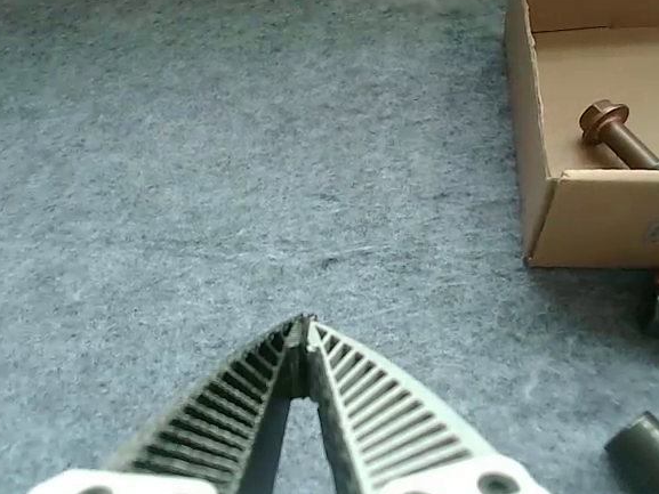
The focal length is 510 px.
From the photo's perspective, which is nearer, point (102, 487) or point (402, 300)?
point (102, 487)

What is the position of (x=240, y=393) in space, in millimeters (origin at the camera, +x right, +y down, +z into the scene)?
(-17, 29, 101)

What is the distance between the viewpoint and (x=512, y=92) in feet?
0.809

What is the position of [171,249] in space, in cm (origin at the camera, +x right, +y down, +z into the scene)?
(-7.4, 0.1, 24.3)

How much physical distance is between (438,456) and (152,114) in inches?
10.69

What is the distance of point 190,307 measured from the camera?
0.731 ft

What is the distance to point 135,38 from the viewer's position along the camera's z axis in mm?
349

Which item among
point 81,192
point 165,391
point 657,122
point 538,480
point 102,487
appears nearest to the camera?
point 102,487

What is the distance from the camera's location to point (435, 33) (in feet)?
0.964

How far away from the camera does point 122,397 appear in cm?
20.6

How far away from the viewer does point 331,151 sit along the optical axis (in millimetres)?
258

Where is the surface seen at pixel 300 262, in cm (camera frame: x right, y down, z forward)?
(-1.2, 0.7, 22.4)

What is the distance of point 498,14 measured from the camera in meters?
0.295

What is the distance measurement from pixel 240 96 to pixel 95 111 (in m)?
0.092

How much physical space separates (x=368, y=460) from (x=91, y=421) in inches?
6.17

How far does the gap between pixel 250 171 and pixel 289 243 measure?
5.2 centimetres

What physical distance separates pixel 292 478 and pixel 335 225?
106 mm

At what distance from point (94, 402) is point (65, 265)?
0.248 feet

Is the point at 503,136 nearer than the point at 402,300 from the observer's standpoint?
No

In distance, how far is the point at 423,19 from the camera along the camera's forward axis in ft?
0.994

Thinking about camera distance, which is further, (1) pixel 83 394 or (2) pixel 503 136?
(2) pixel 503 136

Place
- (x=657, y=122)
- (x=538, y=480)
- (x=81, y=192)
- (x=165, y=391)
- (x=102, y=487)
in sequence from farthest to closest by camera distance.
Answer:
1. (x=81, y=192)
2. (x=657, y=122)
3. (x=165, y=391)
4. (x=538, y=480)
5. (x=102, y=487)

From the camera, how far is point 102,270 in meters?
0.243
